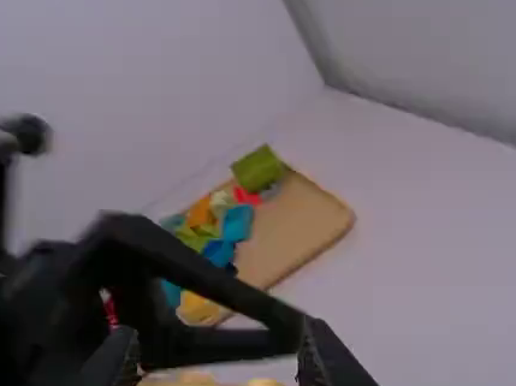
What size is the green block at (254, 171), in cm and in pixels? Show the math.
Physical size ≈ 6.3 cm
Edges: (237, 182), (276, 159)
Size in pixels = √((276 − 237)² + (182 − 159)²) = 45 px
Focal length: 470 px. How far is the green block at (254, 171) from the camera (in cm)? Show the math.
Depth = focal length × physical size / size in pixels = 470 × 6.3 / 45 = 65.8 cm
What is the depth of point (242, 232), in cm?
59.1
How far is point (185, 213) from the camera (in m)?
0.73
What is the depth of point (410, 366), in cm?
34.6
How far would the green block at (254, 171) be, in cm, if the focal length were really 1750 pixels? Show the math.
Depth = focal length × physical size / size in pixels = 1750 × 6.3 / 45 = 245.0 cm
